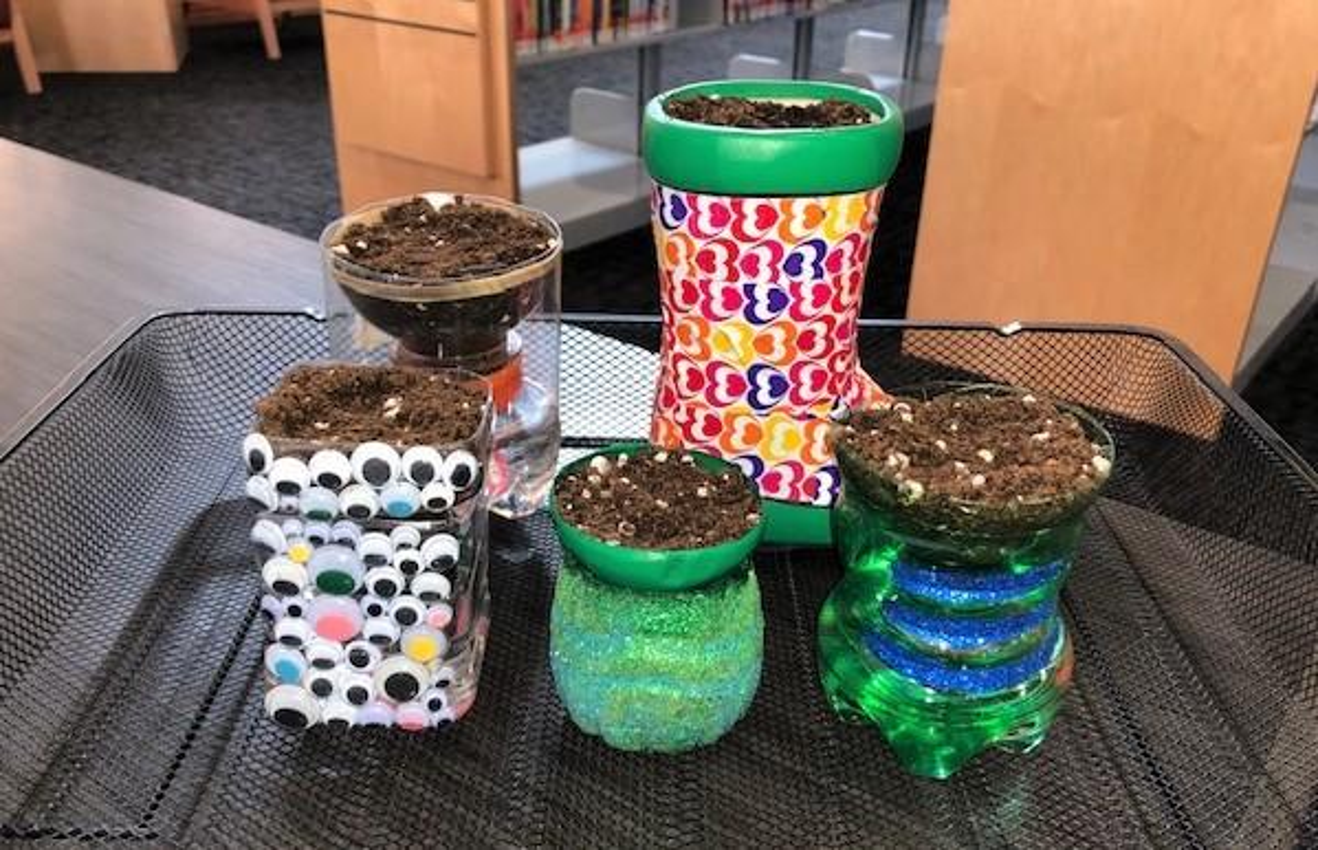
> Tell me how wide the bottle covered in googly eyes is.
6.3 centimetres
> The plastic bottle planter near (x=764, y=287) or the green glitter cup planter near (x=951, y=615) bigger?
The plastic bottle planter
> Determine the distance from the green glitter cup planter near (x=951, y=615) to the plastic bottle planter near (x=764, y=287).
11.6 centimetres
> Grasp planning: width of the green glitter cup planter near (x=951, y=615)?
6.6 centimetres
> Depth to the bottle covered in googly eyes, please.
49.6 centimetres
